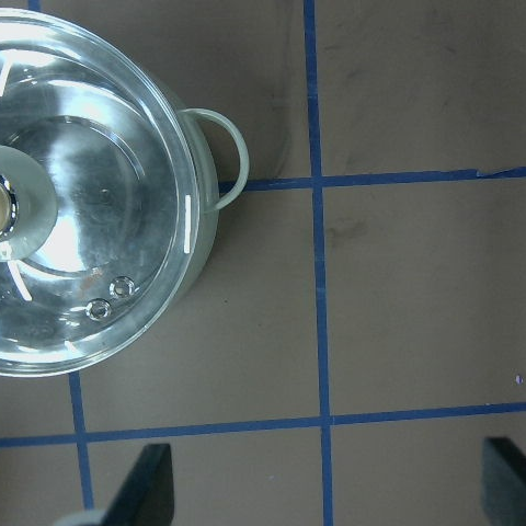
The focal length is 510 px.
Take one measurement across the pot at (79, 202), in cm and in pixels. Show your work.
Real size: about 21.7 cm
Edges: (90, 33), (90, 364)
Size in the image = 364 - 33 = 331 px
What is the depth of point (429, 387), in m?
0.51
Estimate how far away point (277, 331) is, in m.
0.49
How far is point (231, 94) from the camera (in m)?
0.46
